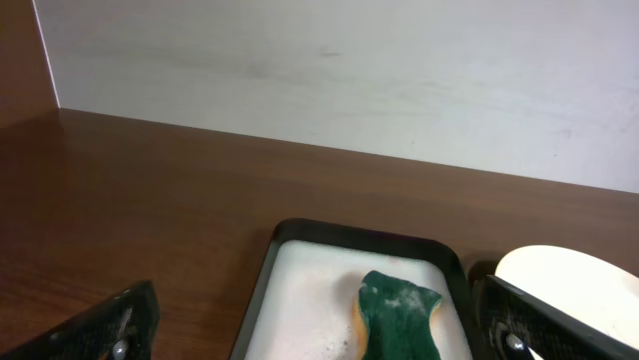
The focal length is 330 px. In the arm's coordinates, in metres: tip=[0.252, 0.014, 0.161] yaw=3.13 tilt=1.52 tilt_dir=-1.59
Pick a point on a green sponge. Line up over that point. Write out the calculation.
Green sponge: pixel (393, 306)
Where the gripper would land: below the picture
Offset right in the picture ≈ 0.078 m
Offset up in the picture ≈ 0.114 m
Picture right, in the arm's axes = (cos(yaw), sin(yaw)) = (cos(3.13), sin(3.13)) = (-1.000, 0.012)
Picture up, in the arm's axes = (-sin(yaw), cos(yaw)) = (-0.012, -1.000)
Move = offset right · picture right + offset up · picture up = 0.078 · (-1.000, 0.012) + 0.114 · (-0.012, -1.000) = (-0.079, -0.113) m
Target = tip + move = (0.252, 0.014) + (-0.079, -0.113) = (0.173, -0.099) m
Distance to move = √((-0.079)² + (-0.113)²) = 0.138 m
Already lined up (within 0.02 m)? 0.138 ≥ 0.02, so no
